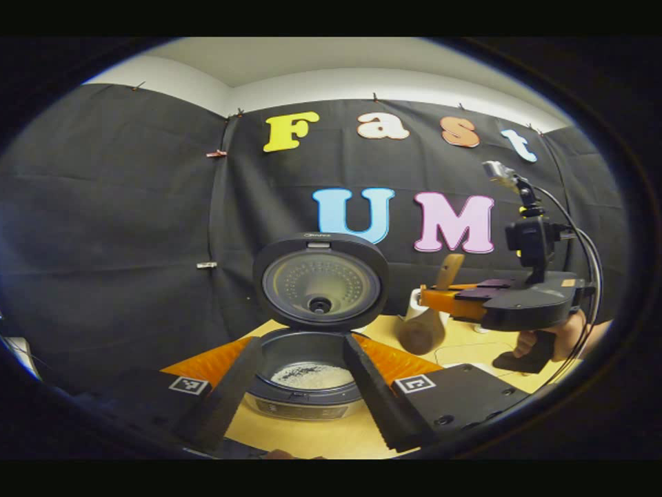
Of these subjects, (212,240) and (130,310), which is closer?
(130,310)

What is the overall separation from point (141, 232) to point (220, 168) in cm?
57.2

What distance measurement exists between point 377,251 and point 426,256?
62.8 centimetres

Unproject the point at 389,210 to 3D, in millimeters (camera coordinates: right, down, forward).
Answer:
(243, -174, 874)

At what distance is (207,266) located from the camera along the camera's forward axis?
1.039 metres

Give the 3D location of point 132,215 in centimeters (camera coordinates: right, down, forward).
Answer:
(-82.0, -16.8, 63.2)

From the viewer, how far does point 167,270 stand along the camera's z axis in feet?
2.719

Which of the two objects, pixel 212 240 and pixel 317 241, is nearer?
pixel 317 241

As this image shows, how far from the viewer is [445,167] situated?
81.1 centimetres

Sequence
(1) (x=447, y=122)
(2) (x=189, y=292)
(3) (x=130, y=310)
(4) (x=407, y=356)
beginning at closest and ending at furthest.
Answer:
(4) (x=407, y=356)
(3) (x=130, y=310)
(1) (x=447, y=122)
(2) (x=189, y=292)

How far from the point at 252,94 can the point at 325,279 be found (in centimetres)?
147.7

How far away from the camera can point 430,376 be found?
76 millimetres

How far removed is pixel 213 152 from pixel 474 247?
1408 mm

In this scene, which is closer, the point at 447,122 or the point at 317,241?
the point at 317,241

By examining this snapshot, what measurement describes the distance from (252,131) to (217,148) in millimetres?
235

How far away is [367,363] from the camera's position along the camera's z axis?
10.5 cm

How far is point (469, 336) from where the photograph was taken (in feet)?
1.924

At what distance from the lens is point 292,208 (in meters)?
0.968

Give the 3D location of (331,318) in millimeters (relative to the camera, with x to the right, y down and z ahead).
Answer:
(4, 157, 415)

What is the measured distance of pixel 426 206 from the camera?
84.5 centimetres

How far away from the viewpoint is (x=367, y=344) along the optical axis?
0.134m

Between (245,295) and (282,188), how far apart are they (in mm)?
662

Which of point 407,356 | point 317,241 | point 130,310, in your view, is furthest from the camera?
point 130,310
